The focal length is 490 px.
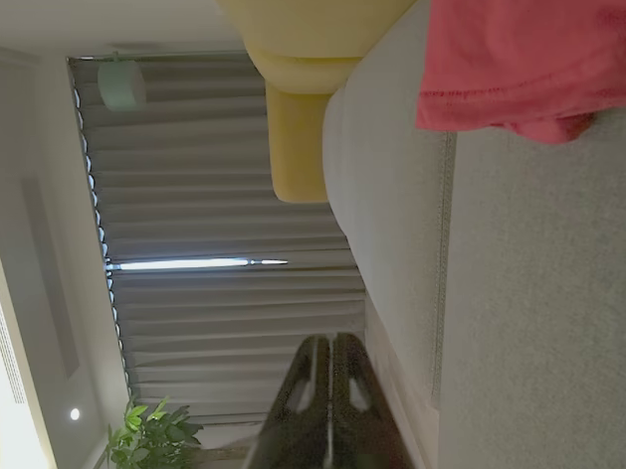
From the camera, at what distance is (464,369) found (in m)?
0.326

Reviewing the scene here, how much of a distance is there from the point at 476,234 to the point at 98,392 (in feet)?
14.487

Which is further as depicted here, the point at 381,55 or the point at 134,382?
the point at 134,382

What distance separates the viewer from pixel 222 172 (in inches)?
146.47

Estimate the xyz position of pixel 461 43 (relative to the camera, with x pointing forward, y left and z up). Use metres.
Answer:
(0.207, -0.060, 0.076)

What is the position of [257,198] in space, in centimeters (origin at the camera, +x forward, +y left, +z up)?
(376.5, 41.5, 26.2)

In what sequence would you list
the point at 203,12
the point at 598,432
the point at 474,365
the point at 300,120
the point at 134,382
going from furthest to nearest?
the point at 134,382
the point at 300,120
the point at 203,12
the point at 474,365
the point at 598,432

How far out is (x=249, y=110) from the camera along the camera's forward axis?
363.9 centimetres

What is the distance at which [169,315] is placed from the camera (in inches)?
155.49

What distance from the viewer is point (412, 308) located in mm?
638

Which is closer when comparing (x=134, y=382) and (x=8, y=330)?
(x=8, y=330)

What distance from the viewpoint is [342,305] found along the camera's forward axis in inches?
155.24

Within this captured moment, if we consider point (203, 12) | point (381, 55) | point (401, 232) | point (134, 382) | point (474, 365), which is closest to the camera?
point (474, 365)

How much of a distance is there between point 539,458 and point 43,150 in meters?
4.029

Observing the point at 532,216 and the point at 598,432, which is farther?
the point at 532,216

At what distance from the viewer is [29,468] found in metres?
3.192

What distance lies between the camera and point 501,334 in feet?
0.865

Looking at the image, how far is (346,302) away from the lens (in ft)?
12.926

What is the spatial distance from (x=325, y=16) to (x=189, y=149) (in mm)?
2902

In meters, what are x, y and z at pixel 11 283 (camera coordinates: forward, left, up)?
(3.128, 1.917, -0.314)

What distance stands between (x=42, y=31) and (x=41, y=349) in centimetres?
203.4

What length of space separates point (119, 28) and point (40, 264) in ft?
5.804

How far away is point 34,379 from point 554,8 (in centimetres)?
380.8
